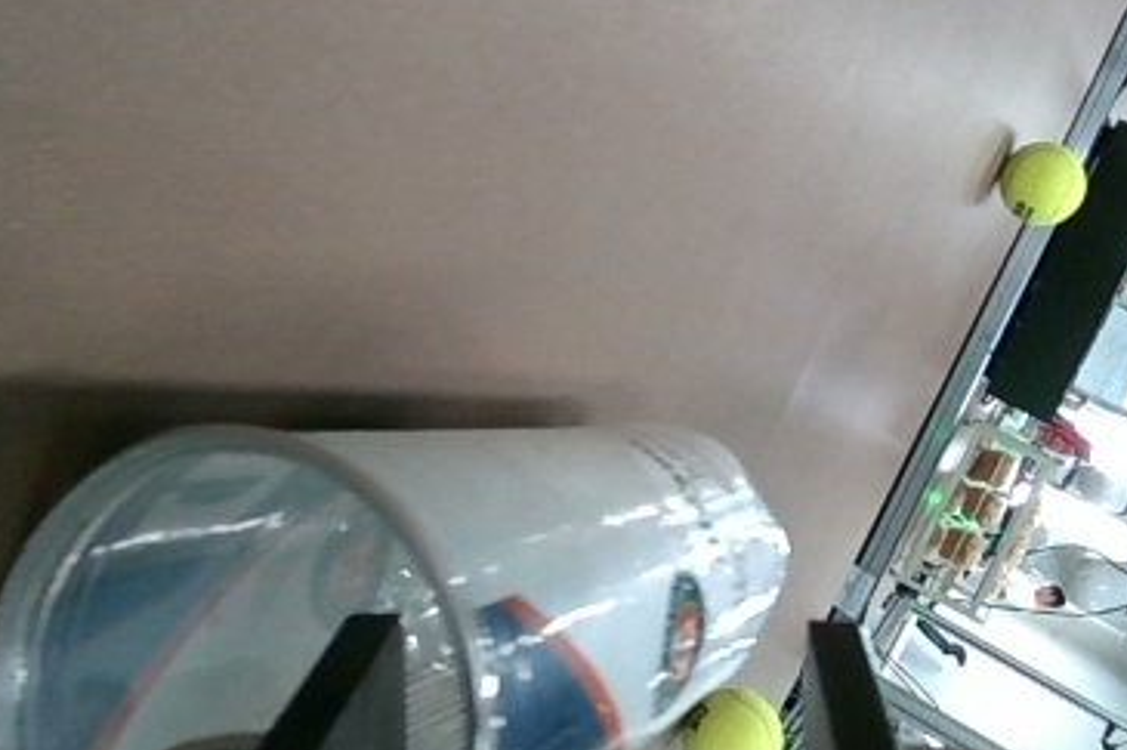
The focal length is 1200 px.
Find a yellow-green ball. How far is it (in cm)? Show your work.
Location: (736, 742)
Edge pixels: (683, 742), (782, 742)
Size in the image = 782 - 683 = 99 px
True size ≈ 6.6 cm
Depth = focal length * true size / size in the image = 1200 * 6.6 / 99 = 80.0 cm
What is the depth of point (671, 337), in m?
0.381
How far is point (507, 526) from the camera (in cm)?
17.4
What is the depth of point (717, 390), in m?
0.463
